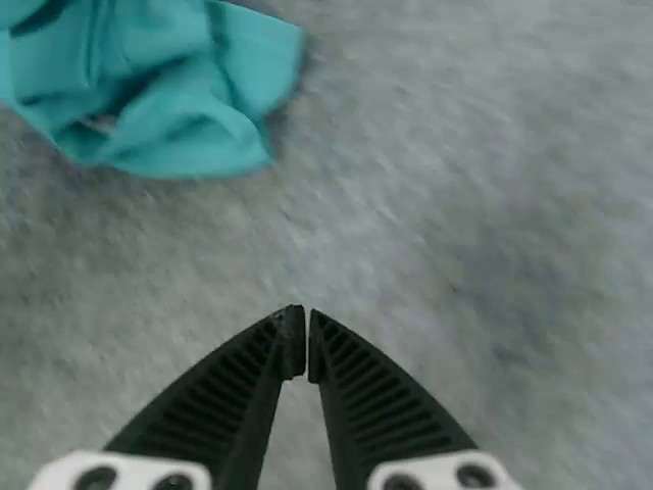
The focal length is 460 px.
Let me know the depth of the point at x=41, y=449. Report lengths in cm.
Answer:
24.4 centimetres
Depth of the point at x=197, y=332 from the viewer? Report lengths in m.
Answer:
0.249 metres
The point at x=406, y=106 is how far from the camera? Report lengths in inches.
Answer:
9.9 inches
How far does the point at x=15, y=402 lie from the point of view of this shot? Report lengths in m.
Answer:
0.239 metres
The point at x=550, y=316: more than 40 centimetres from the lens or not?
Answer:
No
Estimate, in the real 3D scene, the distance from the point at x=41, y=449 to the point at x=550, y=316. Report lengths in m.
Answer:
0.296 metres
